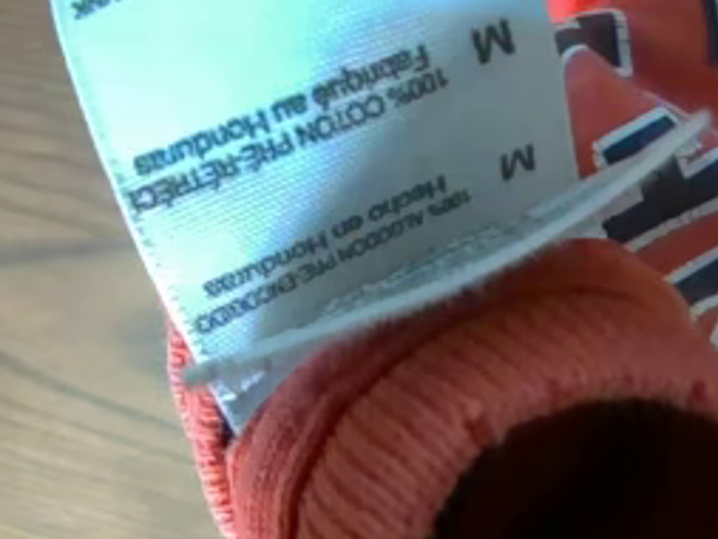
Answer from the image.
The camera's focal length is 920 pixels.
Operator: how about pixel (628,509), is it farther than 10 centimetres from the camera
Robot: no
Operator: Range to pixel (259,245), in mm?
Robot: 71 millimetres
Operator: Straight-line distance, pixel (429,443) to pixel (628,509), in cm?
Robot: 2.5 centimetres
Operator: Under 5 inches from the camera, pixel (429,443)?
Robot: yes
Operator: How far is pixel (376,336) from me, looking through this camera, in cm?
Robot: 6.8 centimetres
